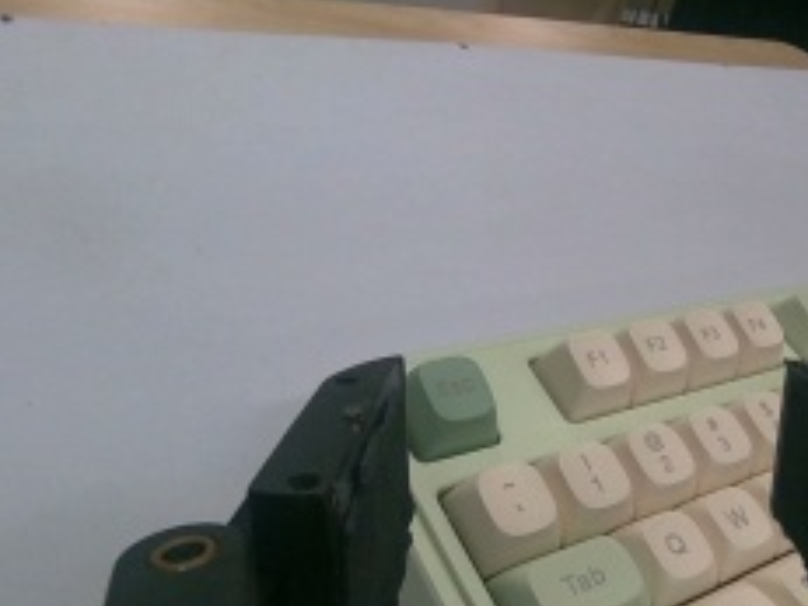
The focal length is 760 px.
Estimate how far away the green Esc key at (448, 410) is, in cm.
15.5
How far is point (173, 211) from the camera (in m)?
0.228
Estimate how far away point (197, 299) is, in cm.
20.5
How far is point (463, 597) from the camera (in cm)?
13.5
